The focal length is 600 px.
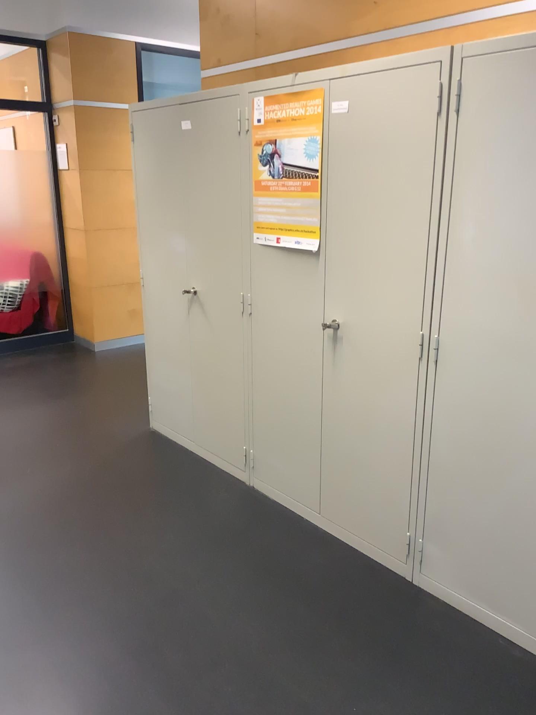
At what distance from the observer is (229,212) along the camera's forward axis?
277 cm

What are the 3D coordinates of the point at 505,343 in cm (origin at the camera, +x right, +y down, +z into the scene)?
(73, -2, 183)

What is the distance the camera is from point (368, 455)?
2.38 meters

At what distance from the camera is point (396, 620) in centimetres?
211

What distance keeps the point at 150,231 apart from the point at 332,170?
1.43m

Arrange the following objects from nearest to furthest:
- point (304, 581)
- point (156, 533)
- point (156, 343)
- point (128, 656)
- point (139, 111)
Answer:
point (128, 656)
point (304, 581)
point (156, 533)
point (139, 111)
point (156, 343)

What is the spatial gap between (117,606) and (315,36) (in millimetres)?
2628

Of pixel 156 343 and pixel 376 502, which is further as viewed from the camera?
pixel 156 343

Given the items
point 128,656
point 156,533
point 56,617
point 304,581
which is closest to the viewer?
point 128,656

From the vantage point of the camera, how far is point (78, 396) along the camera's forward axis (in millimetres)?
4293

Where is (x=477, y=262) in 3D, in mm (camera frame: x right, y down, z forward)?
(656, -271, 1855)

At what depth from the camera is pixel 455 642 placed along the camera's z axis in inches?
79.1

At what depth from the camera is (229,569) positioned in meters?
2.40

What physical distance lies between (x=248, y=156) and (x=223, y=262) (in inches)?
20.7

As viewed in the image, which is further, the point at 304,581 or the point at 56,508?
the point at 56,508

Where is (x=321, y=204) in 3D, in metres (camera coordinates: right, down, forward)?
(0.21, -0.57, 2.31)

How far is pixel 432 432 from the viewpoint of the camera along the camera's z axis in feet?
6.98

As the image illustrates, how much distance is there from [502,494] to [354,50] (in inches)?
78.8

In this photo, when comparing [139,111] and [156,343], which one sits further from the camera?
[156,343]

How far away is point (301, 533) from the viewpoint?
8.68ft

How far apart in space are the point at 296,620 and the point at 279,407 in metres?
0.94

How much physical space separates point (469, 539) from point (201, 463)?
159cm

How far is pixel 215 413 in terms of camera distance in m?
3.19
